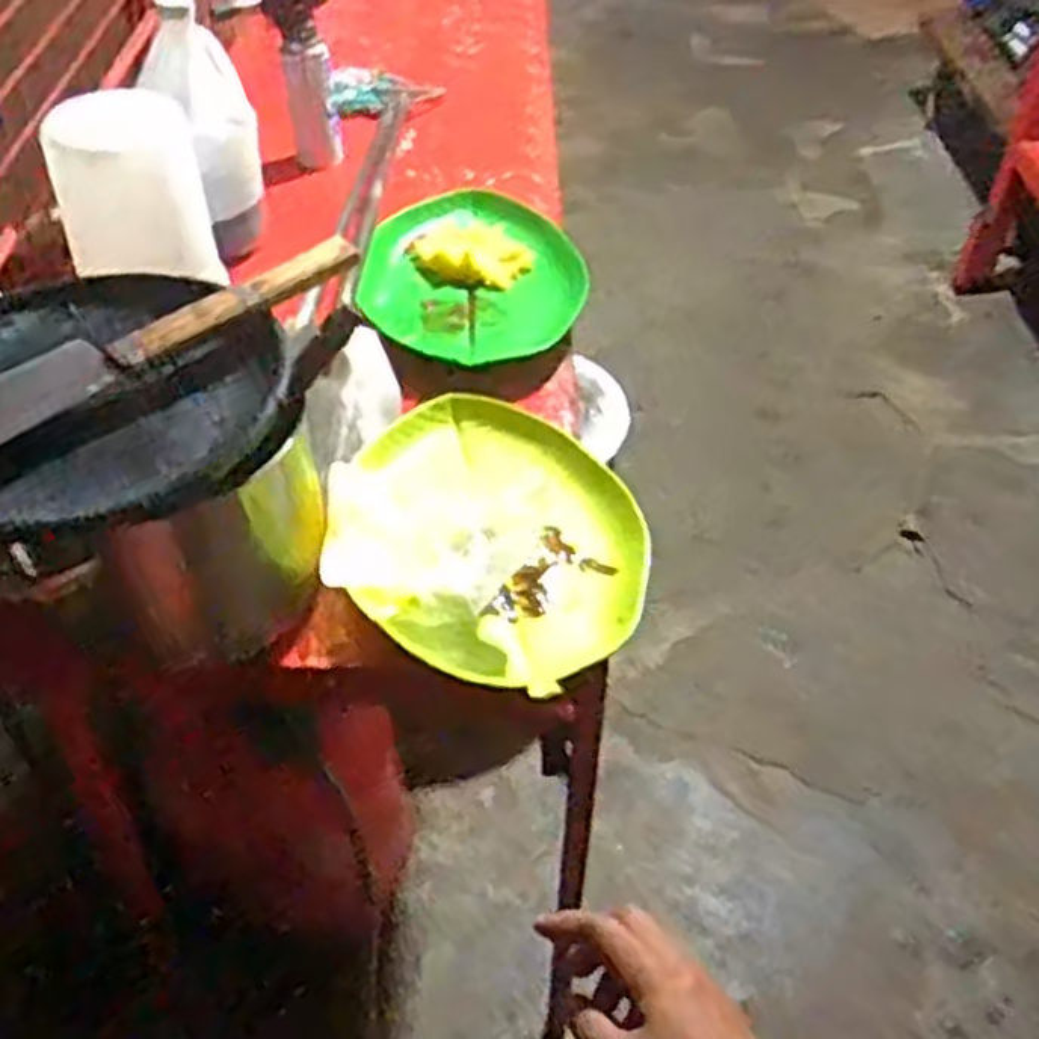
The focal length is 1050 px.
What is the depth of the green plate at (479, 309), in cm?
122.5
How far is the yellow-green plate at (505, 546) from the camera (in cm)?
92.6
